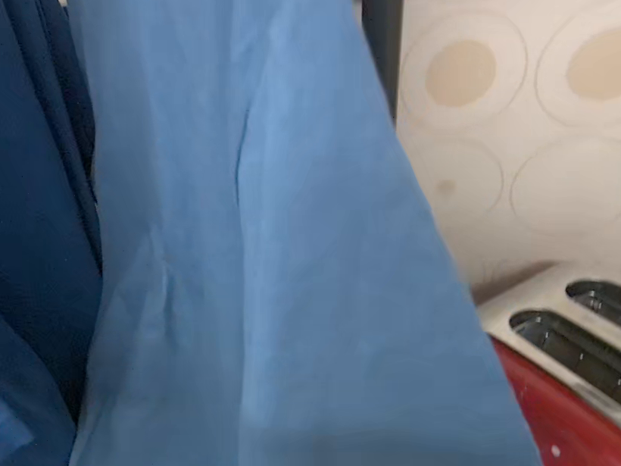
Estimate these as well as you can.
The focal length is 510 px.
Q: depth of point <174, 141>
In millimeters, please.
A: 284 mm
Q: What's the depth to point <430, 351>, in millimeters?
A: 191 mm
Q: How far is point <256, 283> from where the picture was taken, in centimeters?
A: 18.0 cm
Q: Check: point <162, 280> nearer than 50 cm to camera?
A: Yes
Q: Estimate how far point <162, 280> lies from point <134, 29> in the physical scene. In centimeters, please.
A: 16.4 cm
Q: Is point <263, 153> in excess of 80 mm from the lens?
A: Yes
